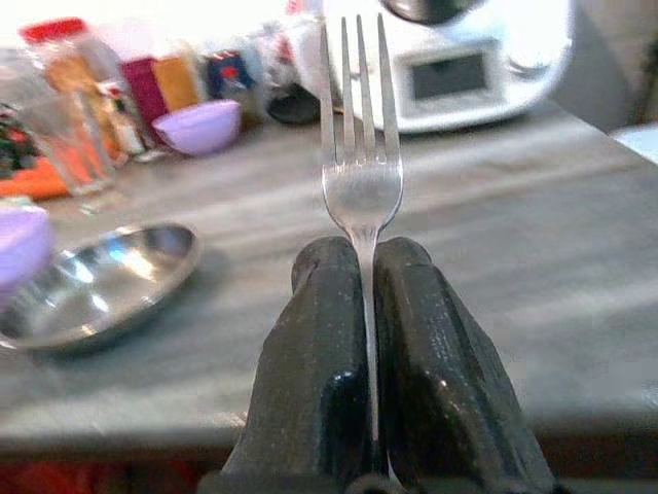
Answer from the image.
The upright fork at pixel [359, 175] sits 0.116 m from the camera.
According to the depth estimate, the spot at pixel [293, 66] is 0.708 m from the camera.
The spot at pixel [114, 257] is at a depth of 0.365 m.
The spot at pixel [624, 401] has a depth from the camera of 0.175 m.
